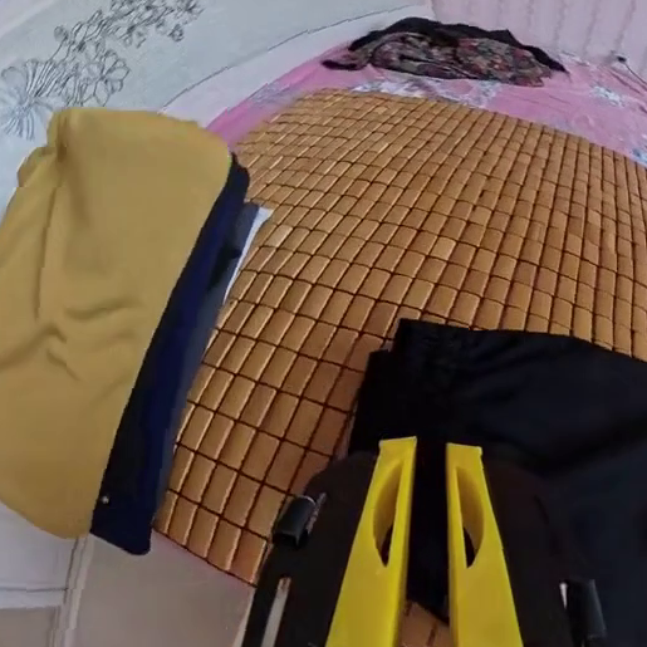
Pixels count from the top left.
Along the viewing direction, how far away is point column 162, row 224? (in cm) Round it. Answer: 25 centimeters from the camera.
Could you estimate how far point column 429, row 302 is from the camera? (in cm) Round it. Answer: Roughly 36 centimeters.
Any idea how far point column 363, row 319 is from point column 550, row 151? (in cm) Round it. Answer: That's roughly 52 centimeters.
From this vantage point, how far off is point column 171, row 362? (in cm) Round it. Answer: Somewhere near 31 centimeters.
Depth reading at point column 616, row 253? (in cm) Round it. Answer: Roughly 37 centimeters from the viewpoint.
How far into the scene is point column 363, row 319, counting from the camera? (in cm) Round it. Answer: Depth: 36 centimeters.
From where the camera sits, does point column 496, row 204 lie nearer than point column 550, row 151? (yes/no) Answer: Yes.
How distant is point column 171, row 362 from point column 429, row 302? (in cm) Round it. Answer: Roughly 25 centimeters in a straight line.
